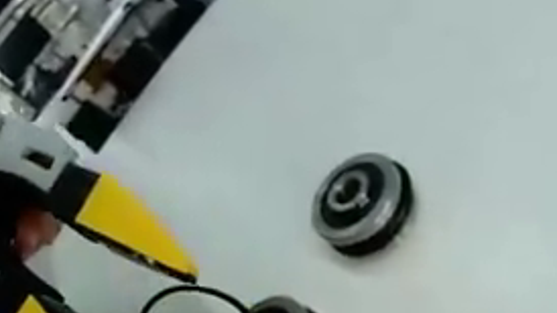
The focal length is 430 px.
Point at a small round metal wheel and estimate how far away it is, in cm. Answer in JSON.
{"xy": [362, 202], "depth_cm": 16.0}
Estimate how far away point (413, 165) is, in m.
0.179
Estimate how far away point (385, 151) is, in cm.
19.9
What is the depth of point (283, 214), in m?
0.224
